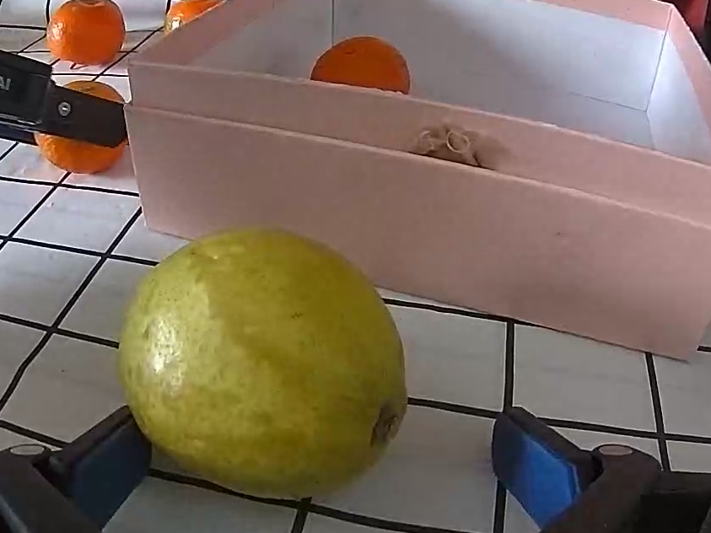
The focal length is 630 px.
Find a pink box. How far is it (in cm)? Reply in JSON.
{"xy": [600, 218], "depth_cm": 16.0}
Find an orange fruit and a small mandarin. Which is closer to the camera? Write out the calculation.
Orange fruit: at (84, 31), depth ≈ 34.1 cm
Small mandarin: at (361, 62), depth ≈ 26.8 cm
Depths: 26.8 < 34.1
Closer to the camera: small mandarin
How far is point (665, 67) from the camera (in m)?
0.277
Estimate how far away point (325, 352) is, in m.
0.108
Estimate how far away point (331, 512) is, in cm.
14.4
